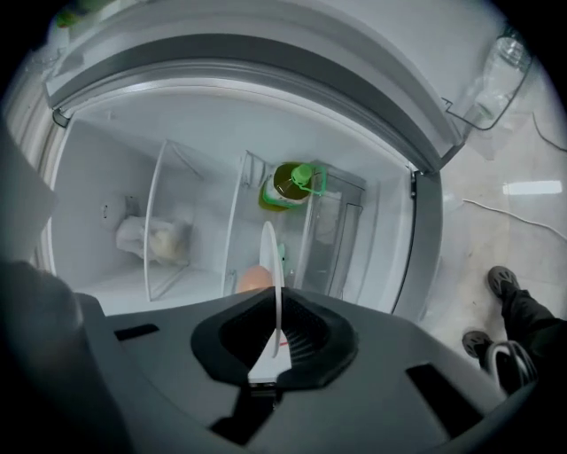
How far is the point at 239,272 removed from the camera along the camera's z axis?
1.816ft

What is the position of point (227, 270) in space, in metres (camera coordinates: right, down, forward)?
(-0.127, 0.102, 0.281)

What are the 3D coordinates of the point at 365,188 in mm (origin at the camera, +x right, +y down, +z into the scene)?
(222, -98, 323)

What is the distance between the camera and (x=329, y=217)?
1.041ft

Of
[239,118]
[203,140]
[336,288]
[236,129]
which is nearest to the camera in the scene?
[239,118]

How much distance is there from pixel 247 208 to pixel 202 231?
0.217 m

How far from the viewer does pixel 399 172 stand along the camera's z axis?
22.6cm

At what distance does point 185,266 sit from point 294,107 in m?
0.636

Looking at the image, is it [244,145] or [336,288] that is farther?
[336,288]

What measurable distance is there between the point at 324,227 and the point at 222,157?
0.326 metres

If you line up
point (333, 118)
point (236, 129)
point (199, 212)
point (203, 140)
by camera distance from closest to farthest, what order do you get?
point (333, 118)
point (236, 129)
point (203, 140)
point (199, 212)

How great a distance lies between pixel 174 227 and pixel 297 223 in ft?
1.310

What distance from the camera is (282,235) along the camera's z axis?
503mm

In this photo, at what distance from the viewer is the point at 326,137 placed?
200 millimetres

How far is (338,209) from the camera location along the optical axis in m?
0.317

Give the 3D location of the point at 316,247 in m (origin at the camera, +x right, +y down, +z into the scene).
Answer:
(0.082, 0.057, 0.323)

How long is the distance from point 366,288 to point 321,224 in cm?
19.2

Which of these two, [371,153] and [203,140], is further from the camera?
[203,140]

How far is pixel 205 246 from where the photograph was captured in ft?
1.698

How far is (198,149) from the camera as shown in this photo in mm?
282

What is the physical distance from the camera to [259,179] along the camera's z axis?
0.460m

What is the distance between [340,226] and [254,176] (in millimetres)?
315

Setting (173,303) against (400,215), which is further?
(173,303)
